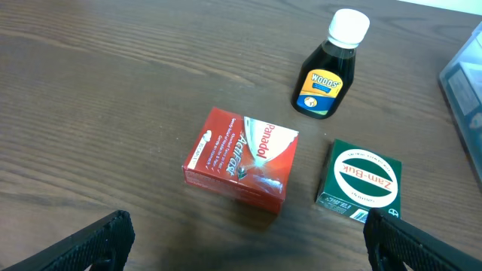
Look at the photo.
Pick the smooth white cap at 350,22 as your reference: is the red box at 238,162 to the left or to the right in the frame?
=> left
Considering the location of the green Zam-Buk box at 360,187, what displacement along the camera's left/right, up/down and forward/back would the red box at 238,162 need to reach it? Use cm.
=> right 10.4, down 2.1, forward 0.3
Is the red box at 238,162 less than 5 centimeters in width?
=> no
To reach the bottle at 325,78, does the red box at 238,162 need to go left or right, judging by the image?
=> right
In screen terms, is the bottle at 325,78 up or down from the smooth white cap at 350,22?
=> down
